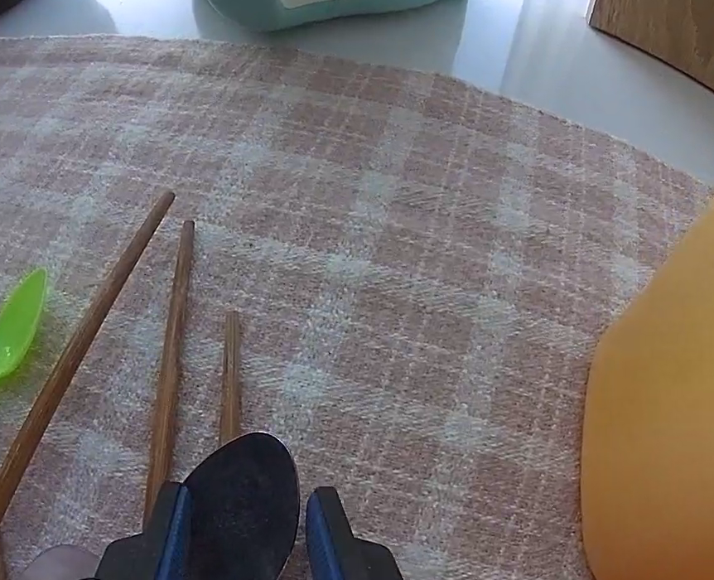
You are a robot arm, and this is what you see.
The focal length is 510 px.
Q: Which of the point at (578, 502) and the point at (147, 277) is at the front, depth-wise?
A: The point at (578, 502)
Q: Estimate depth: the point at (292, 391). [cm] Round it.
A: 14 centimetres
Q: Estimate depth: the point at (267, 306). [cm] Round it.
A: 15 centimetres
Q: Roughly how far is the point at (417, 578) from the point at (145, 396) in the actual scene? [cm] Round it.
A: 9 centimetres
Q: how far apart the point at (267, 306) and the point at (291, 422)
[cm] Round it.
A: 4 centimetres
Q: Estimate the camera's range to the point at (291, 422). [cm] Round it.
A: 14 centimetres
